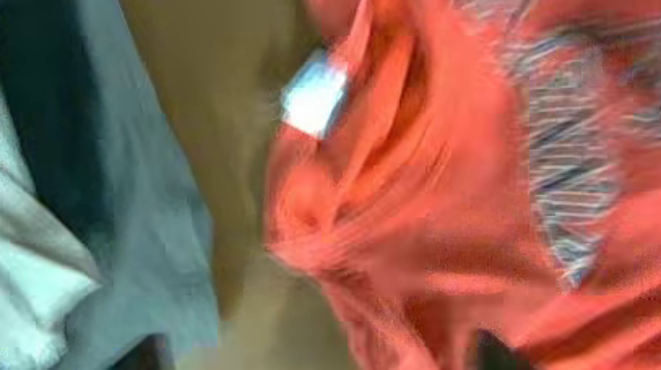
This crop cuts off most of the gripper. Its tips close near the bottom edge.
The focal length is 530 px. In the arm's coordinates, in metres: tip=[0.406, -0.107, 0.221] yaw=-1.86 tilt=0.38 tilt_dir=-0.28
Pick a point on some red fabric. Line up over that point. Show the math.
Red fabric: pixel (403, 221)
Where the gripper would land: (321, 206)
Gap right in the image ≈ 0.048 m
Gap up in the image ≈ -0.011 m
Image right, in the arm's axes = (cos(yaw), sin(yaw)) = (cos(-1.86), sin(-1.86)) = (-0.285, -0.958)
Image up, in the arm's axes = (-sin(yaw), cos(yaw)) = (0.958, -0.285)
Move = gap right · image right + gap up · image up = 0.048 · (-0.285, -0.958) + (-0.011) · (0.958, -0.285) = (-0.024, -0.043) m
Target = tip + move = (0.406, -0.107) + (-0.024, -0.043) = (0.382, -0.150) m
Distance to move = √((-0.024)² + (-0.043)²) = 0.049 m
Lined up to begin with (within 0.02 m)? 0.049 ≥ 0.02, so no
